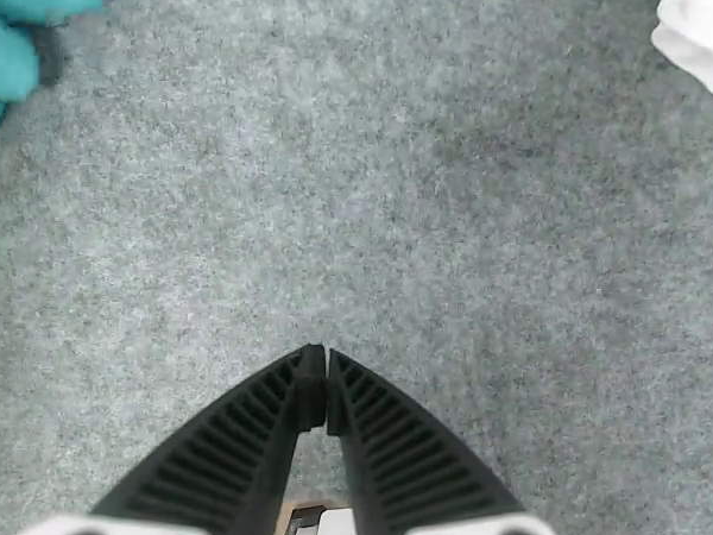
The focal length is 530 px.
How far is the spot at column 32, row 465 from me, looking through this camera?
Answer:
Roughly 22.8 centimeters
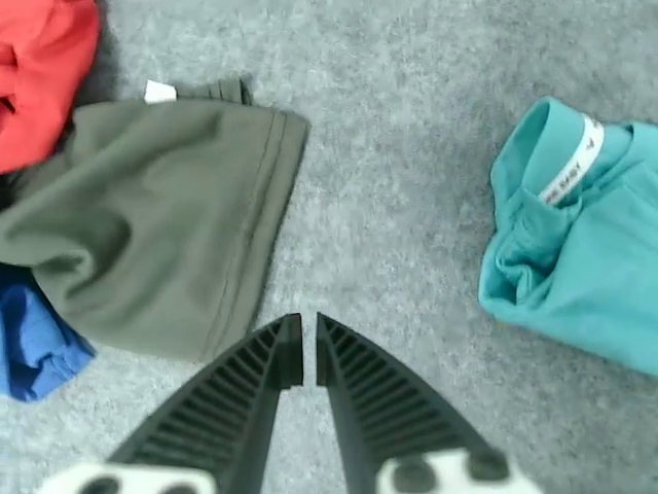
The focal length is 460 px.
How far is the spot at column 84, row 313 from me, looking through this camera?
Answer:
Roughly 25.8 centimeters
